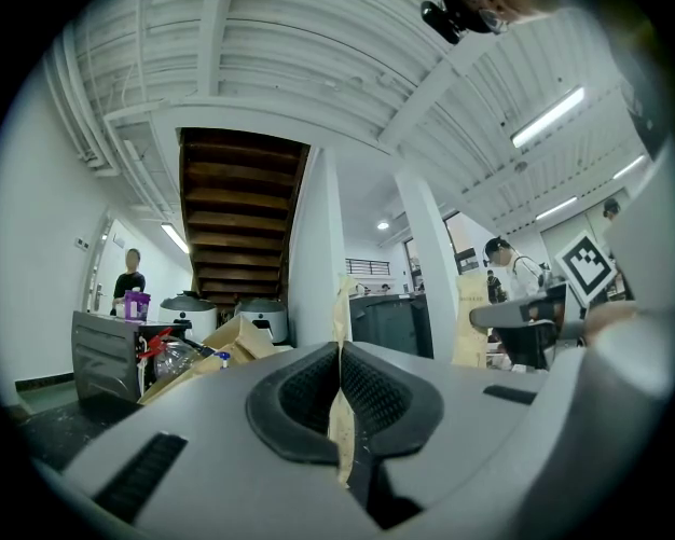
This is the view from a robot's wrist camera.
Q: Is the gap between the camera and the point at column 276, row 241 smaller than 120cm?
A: Nope
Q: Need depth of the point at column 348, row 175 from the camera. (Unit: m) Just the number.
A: 4.433
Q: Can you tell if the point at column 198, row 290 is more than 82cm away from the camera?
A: Yep
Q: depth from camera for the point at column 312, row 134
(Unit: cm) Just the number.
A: 112.8
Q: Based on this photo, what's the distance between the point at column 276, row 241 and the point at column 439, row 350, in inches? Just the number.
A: 82.0
